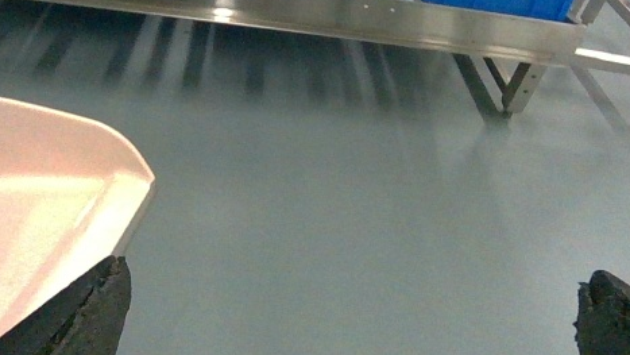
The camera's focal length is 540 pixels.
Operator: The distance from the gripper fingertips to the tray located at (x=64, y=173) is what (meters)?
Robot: About 0.220 m straight-line.
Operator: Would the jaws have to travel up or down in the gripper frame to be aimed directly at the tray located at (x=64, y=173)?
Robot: It's down.
